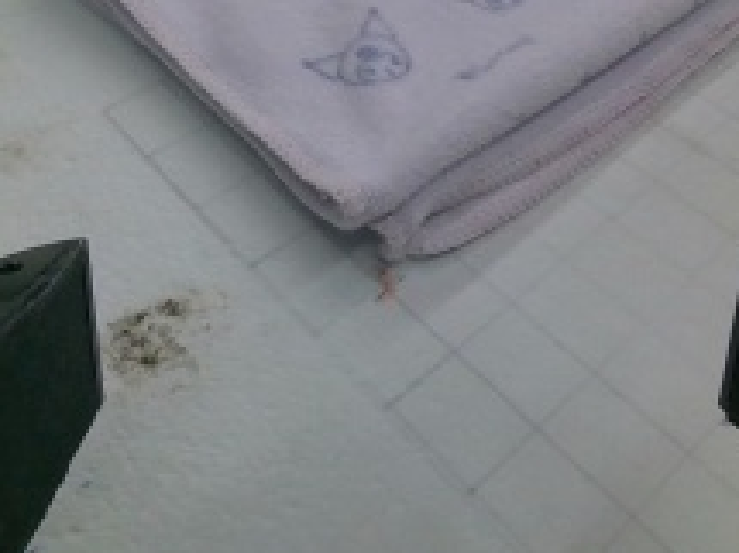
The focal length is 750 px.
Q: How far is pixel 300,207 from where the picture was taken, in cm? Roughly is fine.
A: Looks like 19 cm.
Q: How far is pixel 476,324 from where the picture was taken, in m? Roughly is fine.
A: I'd say 0.17 m.
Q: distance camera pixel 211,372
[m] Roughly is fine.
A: Somewhere near 0.16 m.
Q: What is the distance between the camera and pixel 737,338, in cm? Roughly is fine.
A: Approximately 10 cm.
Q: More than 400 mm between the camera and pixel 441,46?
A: No.
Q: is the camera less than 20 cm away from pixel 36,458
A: Yes.
